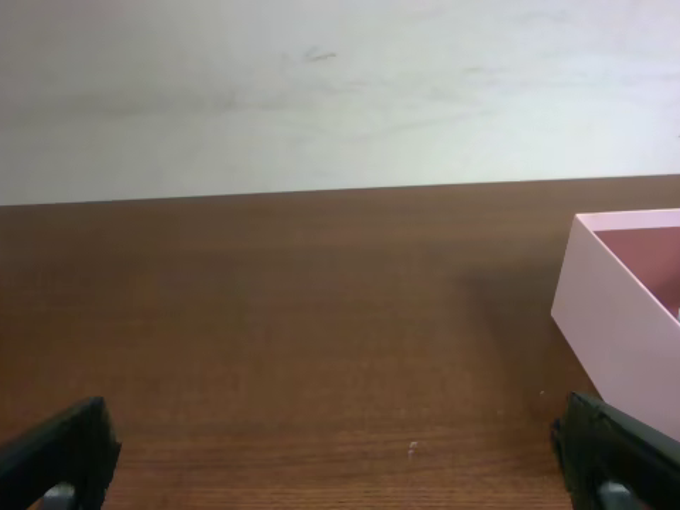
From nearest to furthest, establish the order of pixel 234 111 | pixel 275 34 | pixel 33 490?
pixel 33 490 → pixel 275 34 → pixel 234 111

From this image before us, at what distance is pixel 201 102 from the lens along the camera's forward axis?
56.1cm

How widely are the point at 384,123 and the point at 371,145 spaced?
0.031 metres

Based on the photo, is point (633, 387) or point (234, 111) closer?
point (633, 387)

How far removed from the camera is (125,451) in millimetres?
290

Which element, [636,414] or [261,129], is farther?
[261,129]

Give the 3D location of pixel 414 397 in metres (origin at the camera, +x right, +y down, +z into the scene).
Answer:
(0.051, 0.097, 0.314)

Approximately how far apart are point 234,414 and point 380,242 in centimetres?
25.0

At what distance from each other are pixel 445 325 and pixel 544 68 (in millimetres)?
356

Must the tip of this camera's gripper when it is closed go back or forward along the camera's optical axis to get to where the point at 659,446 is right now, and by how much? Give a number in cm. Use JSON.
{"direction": "back", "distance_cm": 2.6}

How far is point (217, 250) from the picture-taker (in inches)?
19.73

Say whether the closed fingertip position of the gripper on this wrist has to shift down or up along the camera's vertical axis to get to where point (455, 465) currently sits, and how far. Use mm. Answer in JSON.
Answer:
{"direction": "down", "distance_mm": 90}

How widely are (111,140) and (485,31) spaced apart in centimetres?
47.6

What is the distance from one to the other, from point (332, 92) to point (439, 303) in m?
0.302

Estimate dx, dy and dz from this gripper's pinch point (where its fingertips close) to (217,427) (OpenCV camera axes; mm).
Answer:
(-80, 79, 207)

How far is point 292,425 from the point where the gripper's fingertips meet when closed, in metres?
0.221

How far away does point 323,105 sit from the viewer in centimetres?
56.6

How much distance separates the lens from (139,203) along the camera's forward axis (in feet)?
2.050

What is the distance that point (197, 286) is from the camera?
444 mm

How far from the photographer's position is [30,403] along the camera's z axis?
12.90 inches

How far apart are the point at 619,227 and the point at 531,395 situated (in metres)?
0.140

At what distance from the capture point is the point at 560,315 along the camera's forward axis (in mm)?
364

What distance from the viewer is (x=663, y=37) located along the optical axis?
20.41 inches

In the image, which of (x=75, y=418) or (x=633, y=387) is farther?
(x=633, y=387)

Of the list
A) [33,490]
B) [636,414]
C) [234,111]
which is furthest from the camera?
[234,111]

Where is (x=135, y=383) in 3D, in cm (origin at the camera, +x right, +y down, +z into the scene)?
(-15.2, 9.5, 34.0)

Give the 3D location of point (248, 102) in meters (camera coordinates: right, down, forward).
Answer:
(-0.112, -0.186, 0.562)
